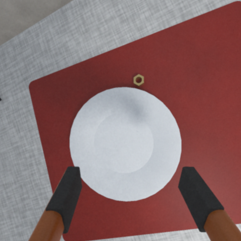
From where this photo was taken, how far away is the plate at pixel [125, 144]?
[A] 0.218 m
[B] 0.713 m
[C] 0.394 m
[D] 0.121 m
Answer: [A] 0.218 m
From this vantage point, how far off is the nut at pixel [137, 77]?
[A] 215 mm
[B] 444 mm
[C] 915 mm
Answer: [A] 215 mm
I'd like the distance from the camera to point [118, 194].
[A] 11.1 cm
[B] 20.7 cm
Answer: [B] 20.7 cm
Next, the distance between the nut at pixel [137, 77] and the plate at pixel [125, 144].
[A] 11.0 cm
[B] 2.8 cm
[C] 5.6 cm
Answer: [A] 11.0 cm
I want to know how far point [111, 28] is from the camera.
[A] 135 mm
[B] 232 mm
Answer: [B] 232 mm
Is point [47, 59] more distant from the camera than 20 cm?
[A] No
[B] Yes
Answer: [B] Yes
